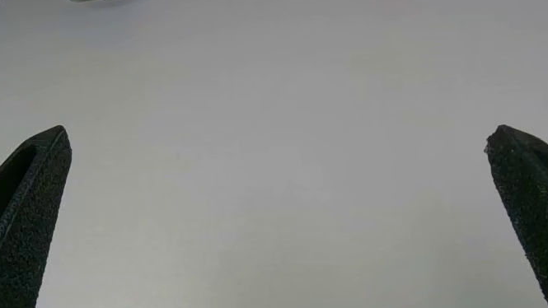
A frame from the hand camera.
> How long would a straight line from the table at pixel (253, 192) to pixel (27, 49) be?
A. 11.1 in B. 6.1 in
A
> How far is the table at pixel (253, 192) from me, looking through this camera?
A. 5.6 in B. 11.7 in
B
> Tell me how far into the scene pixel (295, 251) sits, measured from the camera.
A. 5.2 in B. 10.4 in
B
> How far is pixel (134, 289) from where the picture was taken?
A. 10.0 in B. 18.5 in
A
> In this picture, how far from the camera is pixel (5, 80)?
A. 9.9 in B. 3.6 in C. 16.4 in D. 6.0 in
C
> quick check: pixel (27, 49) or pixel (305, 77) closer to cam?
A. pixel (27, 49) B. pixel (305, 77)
B
